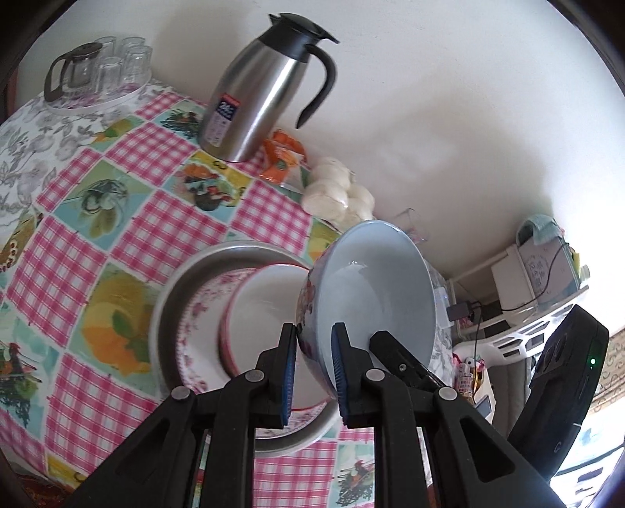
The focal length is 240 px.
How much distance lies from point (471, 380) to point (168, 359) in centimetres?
71.6

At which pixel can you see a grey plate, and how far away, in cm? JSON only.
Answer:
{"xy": [172, 297], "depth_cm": 19.1}

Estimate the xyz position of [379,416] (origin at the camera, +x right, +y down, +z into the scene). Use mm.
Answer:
(21, 46, 62)

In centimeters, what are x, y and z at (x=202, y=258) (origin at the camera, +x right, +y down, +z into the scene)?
(-10.7, -1.1, 22.0)

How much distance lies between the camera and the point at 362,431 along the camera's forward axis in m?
0.31

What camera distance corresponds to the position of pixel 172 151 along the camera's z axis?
310mm

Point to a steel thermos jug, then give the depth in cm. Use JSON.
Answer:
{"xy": [258, 102], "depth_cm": 28.6}

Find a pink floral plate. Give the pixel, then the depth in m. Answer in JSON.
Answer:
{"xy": [199, 313], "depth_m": 0.213}

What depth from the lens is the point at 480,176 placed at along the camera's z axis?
0.46 metres

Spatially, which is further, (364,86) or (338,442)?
(364,86)

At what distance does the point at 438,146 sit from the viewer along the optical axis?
0.44 m

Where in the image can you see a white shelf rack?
(535, 330)

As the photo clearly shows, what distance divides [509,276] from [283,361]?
2.509ft

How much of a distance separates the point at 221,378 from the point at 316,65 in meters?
0.53

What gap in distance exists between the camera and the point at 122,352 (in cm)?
18.2

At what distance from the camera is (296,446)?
195 mm

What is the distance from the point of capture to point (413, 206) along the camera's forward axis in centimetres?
58.7

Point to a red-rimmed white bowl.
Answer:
[266,301]

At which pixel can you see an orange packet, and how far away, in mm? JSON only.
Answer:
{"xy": [281, 156], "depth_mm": 390}

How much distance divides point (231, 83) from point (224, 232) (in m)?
0.23

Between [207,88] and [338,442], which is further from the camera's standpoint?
[207,88]

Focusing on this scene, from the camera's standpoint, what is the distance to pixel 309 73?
361 mm
